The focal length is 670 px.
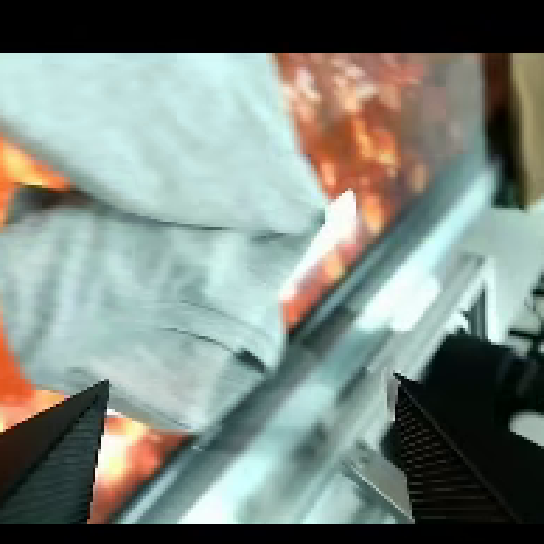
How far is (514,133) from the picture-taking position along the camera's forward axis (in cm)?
81.4

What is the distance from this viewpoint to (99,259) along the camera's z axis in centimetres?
34.5

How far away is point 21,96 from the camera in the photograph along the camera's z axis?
0.919 feet

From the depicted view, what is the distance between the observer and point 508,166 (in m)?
0.842

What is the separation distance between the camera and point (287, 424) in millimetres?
512

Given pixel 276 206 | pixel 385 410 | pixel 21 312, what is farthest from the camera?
pixel 385 410

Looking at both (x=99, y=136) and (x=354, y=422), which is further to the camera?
(x=354, y=422)

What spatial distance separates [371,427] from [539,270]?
0.579 m

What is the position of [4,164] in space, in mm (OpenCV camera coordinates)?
(-124, -50, 309)

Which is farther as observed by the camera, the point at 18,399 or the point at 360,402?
the point at 360,402

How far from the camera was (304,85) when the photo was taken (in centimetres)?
49.6

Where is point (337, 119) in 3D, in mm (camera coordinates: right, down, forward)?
(52, -121, 542)

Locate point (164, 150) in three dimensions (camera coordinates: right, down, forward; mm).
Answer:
(-57, -65, 358)

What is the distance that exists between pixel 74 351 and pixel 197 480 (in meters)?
0.151

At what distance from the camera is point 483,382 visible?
0.657 m

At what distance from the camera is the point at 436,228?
27.16 inches

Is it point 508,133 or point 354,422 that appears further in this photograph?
point 508,133

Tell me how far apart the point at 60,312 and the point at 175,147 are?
108 mm

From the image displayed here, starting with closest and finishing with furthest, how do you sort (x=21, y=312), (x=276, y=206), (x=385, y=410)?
(x=21, y=312) → (x=276, y=206) → (x=385, y=410)

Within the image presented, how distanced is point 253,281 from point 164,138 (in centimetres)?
11.7

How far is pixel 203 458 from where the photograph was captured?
452 mm

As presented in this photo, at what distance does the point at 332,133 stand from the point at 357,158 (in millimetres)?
48

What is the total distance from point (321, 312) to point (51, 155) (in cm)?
31.1
